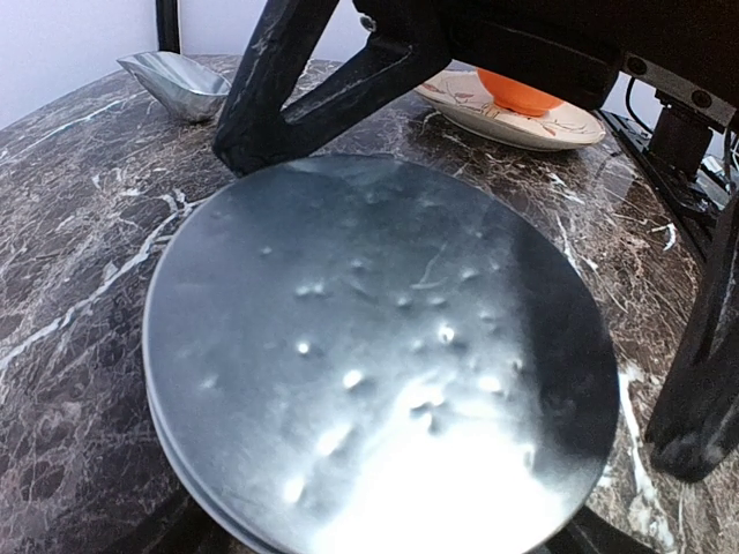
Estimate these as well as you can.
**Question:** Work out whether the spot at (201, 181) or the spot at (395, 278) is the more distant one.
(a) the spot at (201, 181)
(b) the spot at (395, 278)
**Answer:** (a) the spot at (201, 181)

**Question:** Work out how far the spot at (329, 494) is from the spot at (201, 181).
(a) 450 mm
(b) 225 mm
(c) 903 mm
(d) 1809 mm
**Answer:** (b) 225 mm

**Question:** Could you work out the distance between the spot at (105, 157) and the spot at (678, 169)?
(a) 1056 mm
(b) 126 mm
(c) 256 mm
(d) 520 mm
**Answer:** (d) 520 mm

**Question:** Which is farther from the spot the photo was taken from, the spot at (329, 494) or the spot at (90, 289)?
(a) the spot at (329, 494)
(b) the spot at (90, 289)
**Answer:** (b) the spot at (90, 289)

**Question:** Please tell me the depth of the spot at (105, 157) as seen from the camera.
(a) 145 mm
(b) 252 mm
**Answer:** (b) 252 mm

